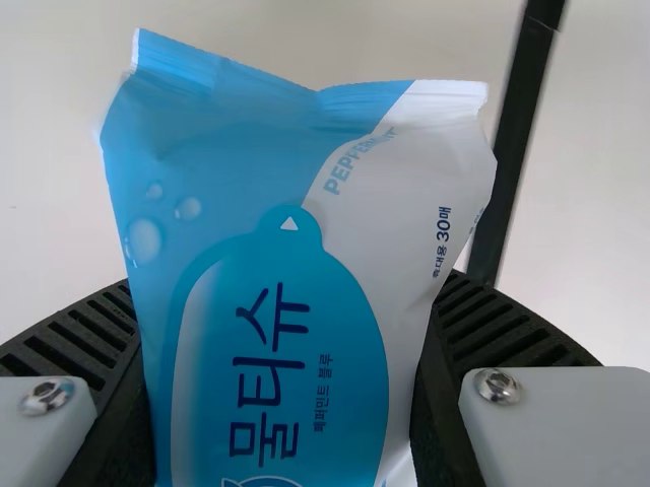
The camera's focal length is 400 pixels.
Q: The wet wipes pack at <274, 194> or the black strip at <519, 132>, farther from camera?
A: black strip
Q: Find the depth of the surface at <77, 16>. (in mm) A rough figure will do. Number only.
A: 201
Q: From where this photo was taken, how far away is the surface at <592, 137> in mm? A rough figure will do. Number only.
A: 200
Q: need distance the black strip at <519, 132> to the surface at <323, 451>
(in mm) A rough figure will do. Number only.
A: 185
Q: How far is the surface at <565, 318> away from the wet wipes pack at <274, 194> in mm? A rough figure will do. Number only.
A: 205
Q: How far away does the surface at <614, 261> sit from the point where this was shot in mm? A rough figure will do. Number only.
A: 209
Q: I'd like the distance from the camera to the surface at <323, 451>. (in mm) A rough figure will do. Number only.
A: 78
